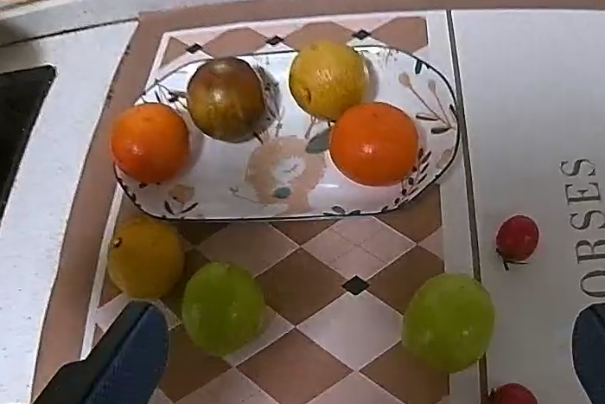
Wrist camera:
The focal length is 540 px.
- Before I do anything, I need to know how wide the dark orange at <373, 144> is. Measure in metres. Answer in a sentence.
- The dark orange at <373, 144> measures 0.060 m across.
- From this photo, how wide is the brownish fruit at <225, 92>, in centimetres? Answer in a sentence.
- To grasp the brownish fruit at <225, 92>, the gripper must open about 5.9 cm.
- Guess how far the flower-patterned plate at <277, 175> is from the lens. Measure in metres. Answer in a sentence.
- Measured from the camera, the flower-patterned plate at <277, 175> is 0.404 m away.
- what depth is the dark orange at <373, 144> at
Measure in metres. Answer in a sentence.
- The depth of the dark orange at <373, 144> is 0.358 m.
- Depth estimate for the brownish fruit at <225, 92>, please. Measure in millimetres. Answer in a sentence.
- The brownish fruit at <225, 92> is at a depth of 384 mm.
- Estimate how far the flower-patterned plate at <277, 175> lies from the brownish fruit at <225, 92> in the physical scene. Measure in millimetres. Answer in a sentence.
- From the brownish fruit at <225, 92> to the flower-patterned plate at <277, 175> it is 74 mm.
